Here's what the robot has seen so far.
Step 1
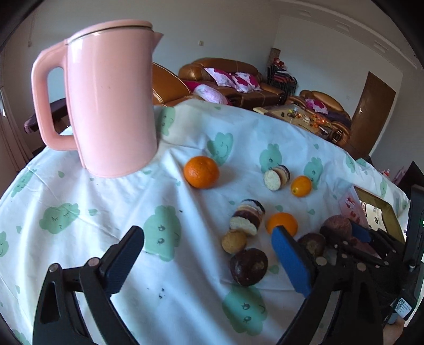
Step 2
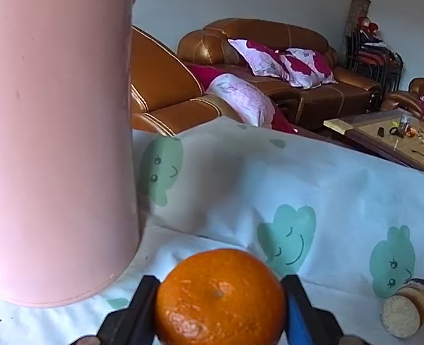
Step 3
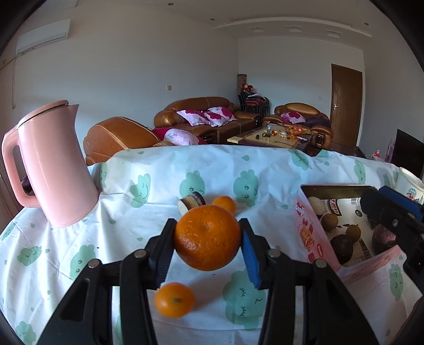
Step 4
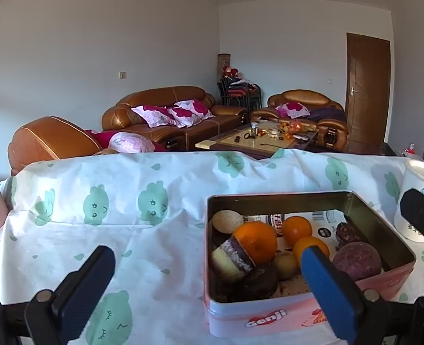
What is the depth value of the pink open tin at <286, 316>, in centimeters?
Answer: ~13.2 cm
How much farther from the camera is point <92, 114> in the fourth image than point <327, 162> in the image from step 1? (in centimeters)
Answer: 203.7 cm
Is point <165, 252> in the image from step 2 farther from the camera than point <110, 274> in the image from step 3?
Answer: yes
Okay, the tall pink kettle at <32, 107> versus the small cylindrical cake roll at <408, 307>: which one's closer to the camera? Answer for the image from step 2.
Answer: the tall pink kettle
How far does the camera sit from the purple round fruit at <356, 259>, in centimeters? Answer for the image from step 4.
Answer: ~15.1 cm
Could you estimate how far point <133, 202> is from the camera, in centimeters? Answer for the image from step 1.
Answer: ~18.3 cm
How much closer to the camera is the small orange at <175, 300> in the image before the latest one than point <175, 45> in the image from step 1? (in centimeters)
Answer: 171.4 cm
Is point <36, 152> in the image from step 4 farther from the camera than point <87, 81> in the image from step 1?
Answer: yes
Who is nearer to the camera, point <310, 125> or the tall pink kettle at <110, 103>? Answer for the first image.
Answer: the tall pink kettle at <110, 103>
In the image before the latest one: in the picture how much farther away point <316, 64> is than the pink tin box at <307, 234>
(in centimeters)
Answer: ~235.6 cm
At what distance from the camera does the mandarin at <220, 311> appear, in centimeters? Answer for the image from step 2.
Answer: ~8.8 cm
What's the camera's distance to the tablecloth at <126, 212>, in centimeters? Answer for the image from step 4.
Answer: ~29.7 cm
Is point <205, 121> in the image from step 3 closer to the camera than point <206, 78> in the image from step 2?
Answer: no
